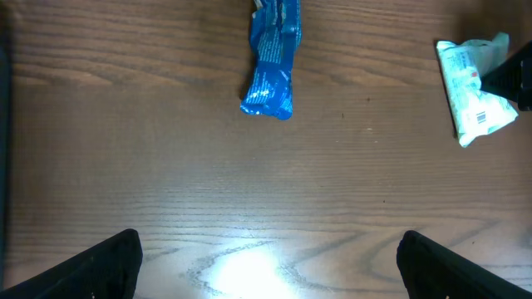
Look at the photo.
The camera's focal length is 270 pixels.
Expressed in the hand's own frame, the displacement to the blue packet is 8 millimeters to the right, 66 millimeters up and 238 millimeters forward.
